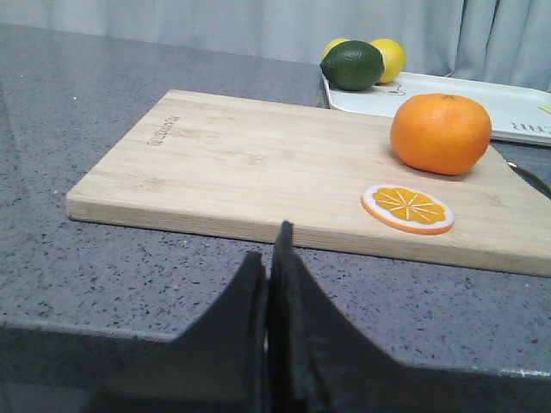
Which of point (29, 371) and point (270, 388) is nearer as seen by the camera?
point (270, 388)

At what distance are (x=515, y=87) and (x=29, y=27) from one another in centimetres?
84.0

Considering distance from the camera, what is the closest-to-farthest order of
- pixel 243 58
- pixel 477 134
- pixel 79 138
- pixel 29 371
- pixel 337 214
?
pixel 29 371 → pixel 337 214 → pixel 477 134 → pixel 79 138 → pixel 243 58

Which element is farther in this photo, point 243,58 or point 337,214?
point 243,58

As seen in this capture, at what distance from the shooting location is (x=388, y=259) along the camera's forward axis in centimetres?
25.7

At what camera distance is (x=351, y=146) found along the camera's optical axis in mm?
375

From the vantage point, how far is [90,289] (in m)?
0.206

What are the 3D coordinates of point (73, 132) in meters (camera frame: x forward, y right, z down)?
(0.372, -0.177, -0.048)

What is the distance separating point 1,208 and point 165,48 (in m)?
0.541

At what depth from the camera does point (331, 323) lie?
0.269ft

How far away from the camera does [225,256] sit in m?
0.240

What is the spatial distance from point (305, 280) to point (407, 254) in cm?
17.2

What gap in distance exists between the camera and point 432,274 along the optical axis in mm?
248

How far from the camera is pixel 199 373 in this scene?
0.062 m

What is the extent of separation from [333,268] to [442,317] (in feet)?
0.200

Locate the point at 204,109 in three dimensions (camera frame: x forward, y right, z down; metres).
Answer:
(0.415, -0.071, -0.076)

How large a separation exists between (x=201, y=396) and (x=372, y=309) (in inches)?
6.87

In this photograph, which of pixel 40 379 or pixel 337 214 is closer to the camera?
pixel 40 379

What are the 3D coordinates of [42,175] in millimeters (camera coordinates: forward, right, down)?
(297, -163, -8)

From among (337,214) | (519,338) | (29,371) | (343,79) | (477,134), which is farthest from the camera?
(343,79)

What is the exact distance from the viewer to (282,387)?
0.271 feet

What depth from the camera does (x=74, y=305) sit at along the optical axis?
196 millimetres

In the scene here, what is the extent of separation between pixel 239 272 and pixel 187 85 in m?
0.478
